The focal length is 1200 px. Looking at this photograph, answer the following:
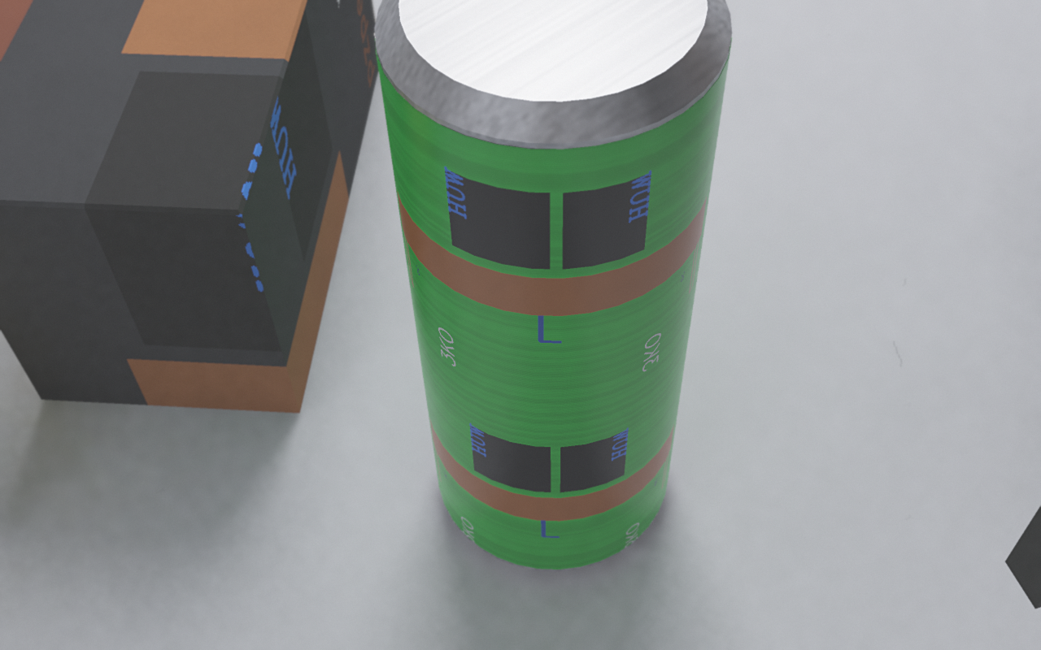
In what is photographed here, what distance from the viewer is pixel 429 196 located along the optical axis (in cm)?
18.1

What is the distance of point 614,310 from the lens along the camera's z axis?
193 millimetres

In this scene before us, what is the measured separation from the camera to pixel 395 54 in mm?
171

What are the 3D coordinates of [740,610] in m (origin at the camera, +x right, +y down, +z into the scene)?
(0.047, 0.062, 0.258)

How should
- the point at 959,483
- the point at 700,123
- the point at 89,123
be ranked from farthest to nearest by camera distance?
the point at 959,483 → the point at 89,123 → the point at 700,123

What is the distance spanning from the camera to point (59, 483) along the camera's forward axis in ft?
0.93

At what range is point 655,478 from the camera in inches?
9.84

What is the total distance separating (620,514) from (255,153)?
0.11 m

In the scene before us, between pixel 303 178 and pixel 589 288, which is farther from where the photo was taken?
pixel 303 178

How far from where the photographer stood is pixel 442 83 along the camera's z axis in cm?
16.5

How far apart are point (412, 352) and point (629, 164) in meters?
0.15

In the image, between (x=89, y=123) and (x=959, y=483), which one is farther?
(x=959, y=483)

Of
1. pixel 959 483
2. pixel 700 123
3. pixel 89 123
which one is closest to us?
pixel 700 123

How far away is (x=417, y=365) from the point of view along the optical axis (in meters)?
0.30

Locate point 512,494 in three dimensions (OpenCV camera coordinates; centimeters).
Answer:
(-0.2, 3.4, 23.7)

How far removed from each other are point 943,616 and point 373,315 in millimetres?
154

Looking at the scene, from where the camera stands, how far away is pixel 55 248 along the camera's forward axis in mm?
249

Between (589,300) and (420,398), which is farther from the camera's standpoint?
(420,398)

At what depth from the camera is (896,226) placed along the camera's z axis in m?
0.33

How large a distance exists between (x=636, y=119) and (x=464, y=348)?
5.9 centimetres

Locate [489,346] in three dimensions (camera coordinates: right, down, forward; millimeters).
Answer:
(-5, 4, 201)

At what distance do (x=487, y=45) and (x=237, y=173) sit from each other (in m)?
0.09

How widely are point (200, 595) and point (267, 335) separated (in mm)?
59
